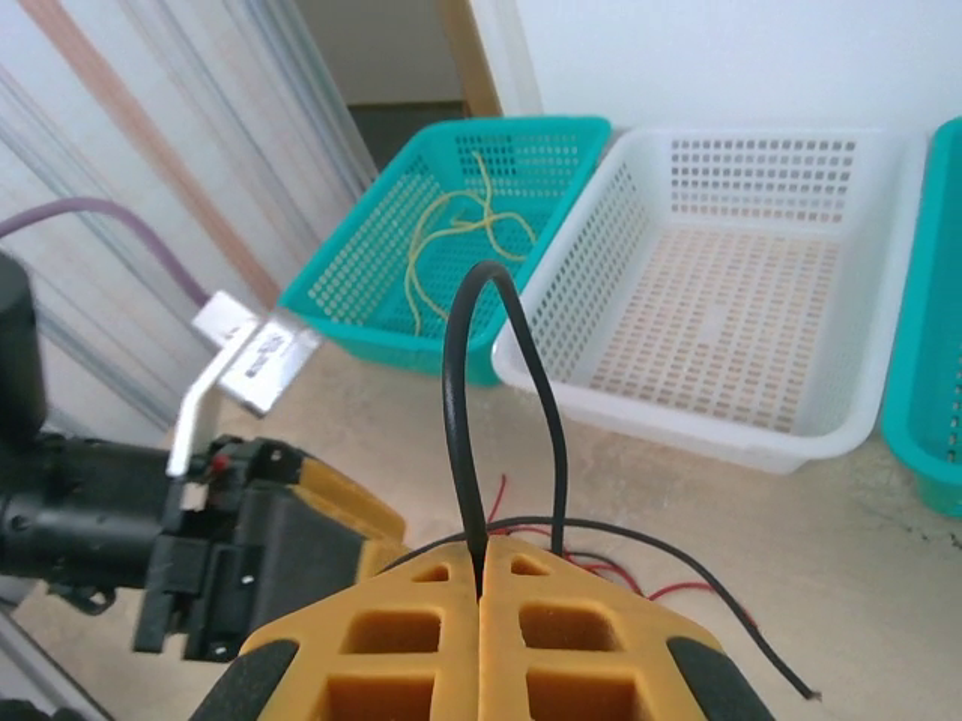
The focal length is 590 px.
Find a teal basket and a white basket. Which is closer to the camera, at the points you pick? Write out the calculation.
Teal basket: pixel (538, 158), depth ≈ 71.9 cm
White basket: pixel (713, 296), depth ≈ 56.9 cm
Compare the depths: 56.9 < 71.9
Closer: white basket
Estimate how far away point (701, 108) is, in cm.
69.1
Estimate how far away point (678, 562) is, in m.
0.431
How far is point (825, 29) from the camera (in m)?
0.566
